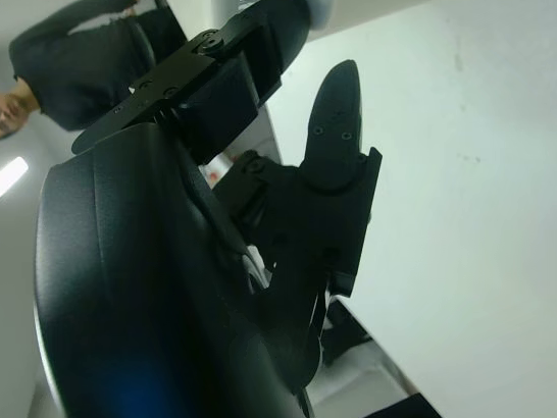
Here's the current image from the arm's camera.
Is the spot at pixel (11, 294) farther from the camera than the spot at pixel (533, 397), or is it the other way around? the spot at pixel (11, 294)
Looking at this photo, is the spot at pixel (434, 381) farther from the camera than the spot at pixel (479, 185)? Yes or no? yes
From this vantage point, how far off is the spot at pixel (497, 75)? 19.8cm
What's the range from the camera to the spot at pixel (393, 89)? 27.9cm
If I'm looking through this camera, how far away is the spot at pixel (522, 379)? 30.8cm
What distance separates the spot at pixel (479, 185) from the spot at pixel (11, 294)? 310.6cm
